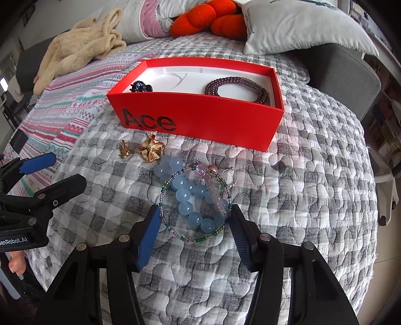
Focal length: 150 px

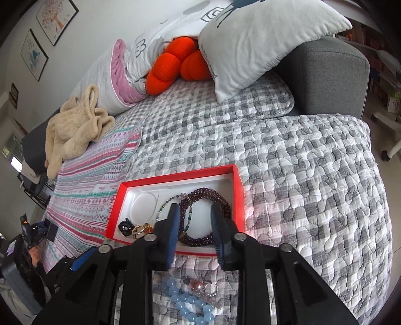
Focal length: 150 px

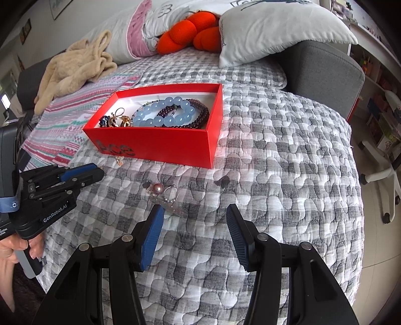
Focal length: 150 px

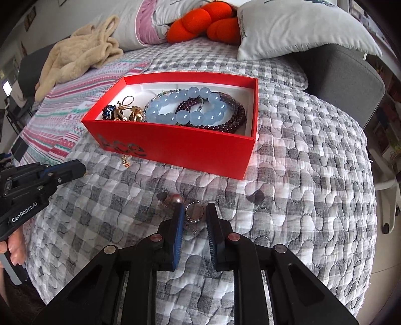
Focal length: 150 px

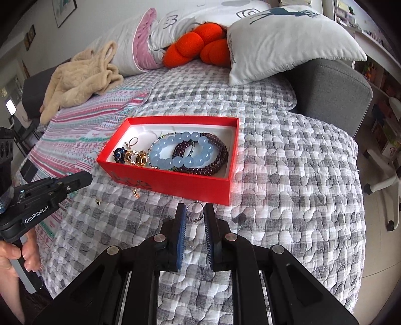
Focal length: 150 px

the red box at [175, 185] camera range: 17cm.
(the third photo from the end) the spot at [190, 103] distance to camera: 18cm.
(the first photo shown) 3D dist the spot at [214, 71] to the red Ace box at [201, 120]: 8cm.
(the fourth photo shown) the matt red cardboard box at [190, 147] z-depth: 12cm.
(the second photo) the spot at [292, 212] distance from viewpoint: 15cm.
